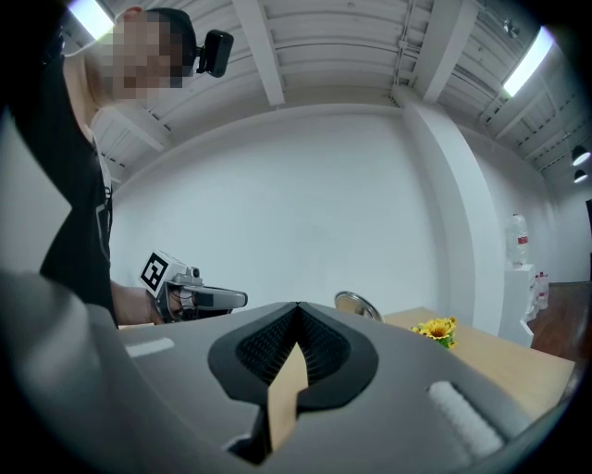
I need to know which of the spot at pixel (203, 203) and the spot at pixel (335, 227) is farther from the camera.
the spot at pixel (203, 203)
How far away from the viewer does the spot at pixel (333, 157) sit in cm?
approx. 108.1 cm
camera to the spot at pixel (219, 223) distance pls
I need it in cm.
approx. 118.1 cm
how far away is the spot at pixel (335, 227) from the spot at pixel (299, 279)
I need it in cm.
approx. 46.5 cm
